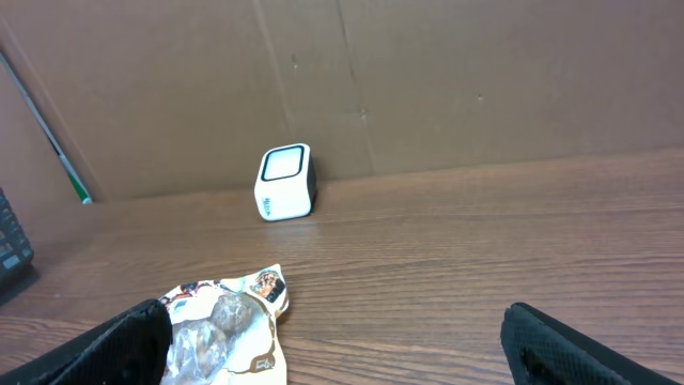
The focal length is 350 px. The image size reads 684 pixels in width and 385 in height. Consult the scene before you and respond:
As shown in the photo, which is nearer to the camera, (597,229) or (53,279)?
(597,229)

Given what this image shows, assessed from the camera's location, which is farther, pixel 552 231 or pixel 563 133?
pixel 563 133

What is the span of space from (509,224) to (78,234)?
2.712ft

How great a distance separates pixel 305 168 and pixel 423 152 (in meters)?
0.209

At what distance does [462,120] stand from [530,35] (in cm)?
14.7

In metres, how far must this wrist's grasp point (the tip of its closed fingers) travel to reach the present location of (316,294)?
0.304

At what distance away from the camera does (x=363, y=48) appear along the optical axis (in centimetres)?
55.7

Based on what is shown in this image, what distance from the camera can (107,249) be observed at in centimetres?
63.0

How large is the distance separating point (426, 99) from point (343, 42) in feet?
0.540

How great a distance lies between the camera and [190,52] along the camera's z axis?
655 mm

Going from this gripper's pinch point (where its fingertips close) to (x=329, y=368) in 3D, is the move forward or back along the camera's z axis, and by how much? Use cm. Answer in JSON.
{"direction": "forward", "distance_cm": 20.3}

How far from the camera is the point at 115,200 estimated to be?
935mm

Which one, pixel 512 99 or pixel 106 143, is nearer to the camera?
pixel 512 99

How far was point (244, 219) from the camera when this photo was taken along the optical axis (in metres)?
0.607

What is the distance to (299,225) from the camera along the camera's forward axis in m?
0.543

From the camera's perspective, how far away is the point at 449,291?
34.4 centimetres

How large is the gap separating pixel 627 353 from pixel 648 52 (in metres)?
0.412

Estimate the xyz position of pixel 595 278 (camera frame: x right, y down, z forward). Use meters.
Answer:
(0.236, 0.081, 0.316)

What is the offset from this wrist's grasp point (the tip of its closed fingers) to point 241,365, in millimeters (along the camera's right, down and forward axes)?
(-87, 121, 213)

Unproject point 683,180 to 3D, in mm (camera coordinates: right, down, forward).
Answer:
(419, -13, 418)

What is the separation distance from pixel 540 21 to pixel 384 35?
0.216 m

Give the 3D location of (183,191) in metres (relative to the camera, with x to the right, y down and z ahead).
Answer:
(-0.376, 0.002, 0.835)

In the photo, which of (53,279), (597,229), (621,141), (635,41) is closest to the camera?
(597,229)

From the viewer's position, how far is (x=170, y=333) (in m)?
0.097

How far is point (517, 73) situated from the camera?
0.507 m

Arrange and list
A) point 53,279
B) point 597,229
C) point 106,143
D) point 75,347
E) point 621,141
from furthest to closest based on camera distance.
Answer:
point 106,143
point 53,279
point 621,141
point 597,229
point 75,347

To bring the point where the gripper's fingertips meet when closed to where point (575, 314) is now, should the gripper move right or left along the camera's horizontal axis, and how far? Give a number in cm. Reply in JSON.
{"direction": "right", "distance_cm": 19.9}
